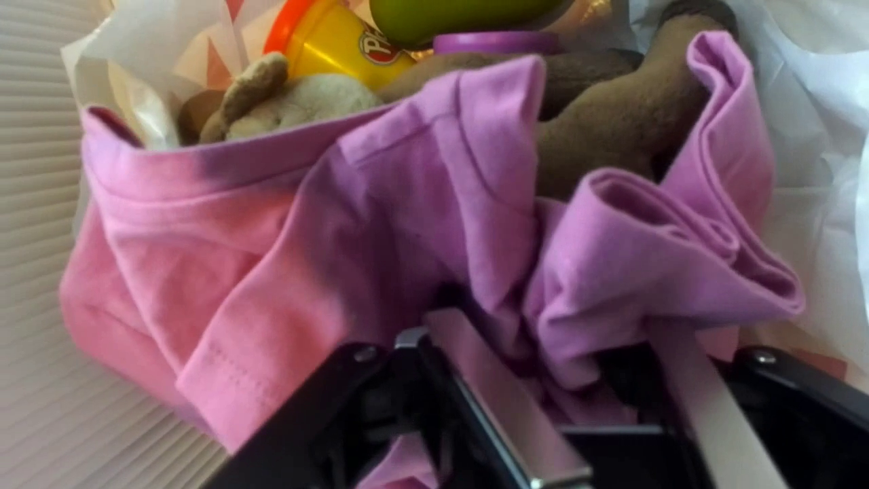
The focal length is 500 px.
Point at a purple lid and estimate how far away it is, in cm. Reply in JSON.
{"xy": [495, 42], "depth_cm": 17.8}
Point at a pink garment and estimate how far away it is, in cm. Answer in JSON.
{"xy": [435, 190], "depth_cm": 11.9}
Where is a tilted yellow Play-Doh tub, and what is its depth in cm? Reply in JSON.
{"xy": [333, 47], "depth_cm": 19.5}
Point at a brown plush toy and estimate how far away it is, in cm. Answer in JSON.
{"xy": [610, 123], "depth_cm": 13.9}
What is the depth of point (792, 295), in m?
0.104
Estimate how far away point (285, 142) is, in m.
0.119
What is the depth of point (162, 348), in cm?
14.0
